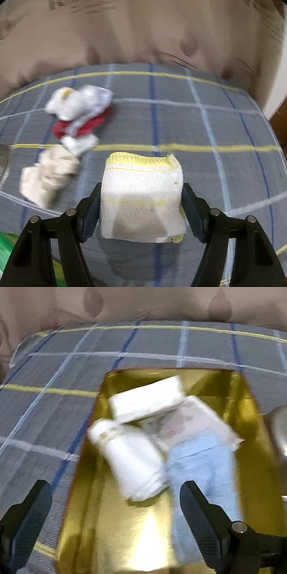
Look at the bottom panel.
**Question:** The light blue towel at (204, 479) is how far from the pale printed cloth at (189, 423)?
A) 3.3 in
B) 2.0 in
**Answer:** A

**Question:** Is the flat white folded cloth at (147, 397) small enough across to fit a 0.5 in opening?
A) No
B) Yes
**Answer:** A

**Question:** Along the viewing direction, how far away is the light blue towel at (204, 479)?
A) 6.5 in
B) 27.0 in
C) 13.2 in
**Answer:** A

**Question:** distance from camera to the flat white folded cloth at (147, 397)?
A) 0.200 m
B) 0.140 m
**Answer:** A

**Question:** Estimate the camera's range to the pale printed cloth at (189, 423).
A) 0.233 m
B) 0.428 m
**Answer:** A

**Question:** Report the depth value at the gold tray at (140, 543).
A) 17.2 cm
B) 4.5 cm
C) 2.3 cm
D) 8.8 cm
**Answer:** A

